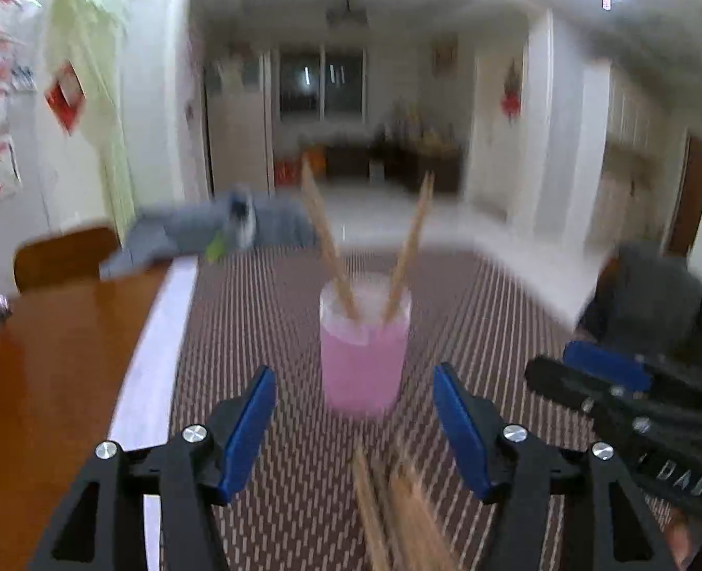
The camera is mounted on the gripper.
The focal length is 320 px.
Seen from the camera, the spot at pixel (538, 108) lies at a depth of 2.3 m.
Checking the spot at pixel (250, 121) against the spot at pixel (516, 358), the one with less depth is the spot at pixel (516, 358).
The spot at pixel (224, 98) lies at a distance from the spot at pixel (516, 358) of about 3.6 m.
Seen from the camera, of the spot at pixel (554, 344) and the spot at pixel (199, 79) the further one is the spot at pixel (199, 79).
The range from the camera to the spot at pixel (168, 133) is 1.7 m.
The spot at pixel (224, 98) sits 2.8 m from the camera.
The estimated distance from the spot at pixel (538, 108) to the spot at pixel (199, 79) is 3.3 m.
